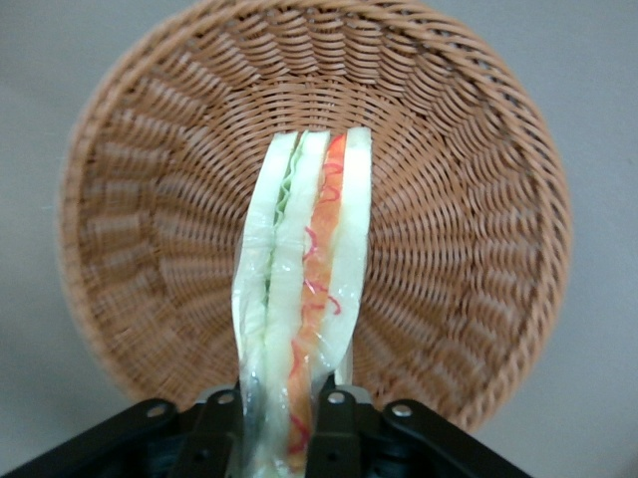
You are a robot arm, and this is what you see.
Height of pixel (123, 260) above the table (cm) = 2.9
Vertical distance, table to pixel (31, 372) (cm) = 0.0
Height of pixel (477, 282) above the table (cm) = 2.3
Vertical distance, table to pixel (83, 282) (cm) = 5.1
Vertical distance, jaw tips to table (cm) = 12.0
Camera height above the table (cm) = 26.8
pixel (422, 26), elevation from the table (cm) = 5.9
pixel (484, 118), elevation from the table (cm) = 4.9
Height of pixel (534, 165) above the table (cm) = 6.2
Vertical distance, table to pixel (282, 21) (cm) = 4.9
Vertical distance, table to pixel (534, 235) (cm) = 5.5
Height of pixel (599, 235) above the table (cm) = 0.0
